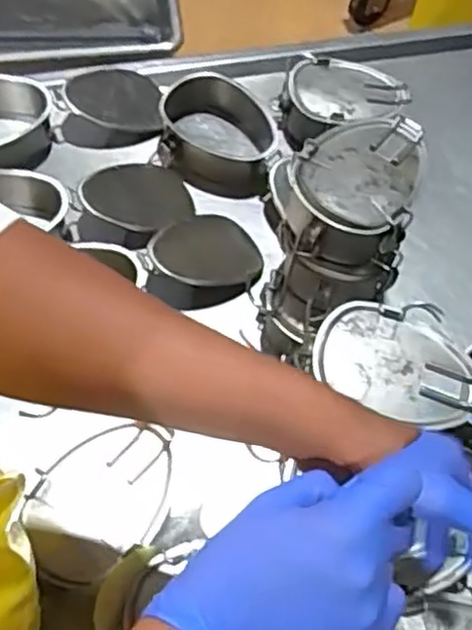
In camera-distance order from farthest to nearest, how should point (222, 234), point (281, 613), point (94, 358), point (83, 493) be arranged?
point (222, 234) → point (83, 493) → point (94, 358) → point (281, 613)

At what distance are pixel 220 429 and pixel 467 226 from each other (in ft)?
2.072

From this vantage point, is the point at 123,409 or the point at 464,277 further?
the point at 464,277

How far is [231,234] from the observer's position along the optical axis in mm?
854

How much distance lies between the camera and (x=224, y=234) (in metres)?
0.847

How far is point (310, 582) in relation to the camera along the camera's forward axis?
33.8cm

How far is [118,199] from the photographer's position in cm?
83.9

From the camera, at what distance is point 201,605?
347 millimetres

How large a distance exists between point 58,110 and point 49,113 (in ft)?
0.049

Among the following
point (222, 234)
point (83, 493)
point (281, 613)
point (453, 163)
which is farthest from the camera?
point (453, 163)

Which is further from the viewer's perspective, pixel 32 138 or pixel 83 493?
pixel 32 138

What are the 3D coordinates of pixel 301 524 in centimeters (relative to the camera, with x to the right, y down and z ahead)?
(3.3, 10.6, 35.1)

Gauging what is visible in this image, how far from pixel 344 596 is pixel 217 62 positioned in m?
0.842

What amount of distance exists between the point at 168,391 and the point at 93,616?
314 millimetres

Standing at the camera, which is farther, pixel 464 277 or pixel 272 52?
pixel 272 52

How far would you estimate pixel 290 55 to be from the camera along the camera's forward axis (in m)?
1.019

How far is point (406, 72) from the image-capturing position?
104.0cm

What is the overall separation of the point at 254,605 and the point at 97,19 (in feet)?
5.683

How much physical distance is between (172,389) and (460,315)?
1.888 feet

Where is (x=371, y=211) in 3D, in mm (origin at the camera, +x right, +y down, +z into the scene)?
(130, -99, 654)

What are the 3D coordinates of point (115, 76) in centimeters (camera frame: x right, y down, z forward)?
(-16.5, -33.0, 96.0)

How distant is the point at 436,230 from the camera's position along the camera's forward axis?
91.9cm

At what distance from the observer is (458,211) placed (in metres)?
0.937
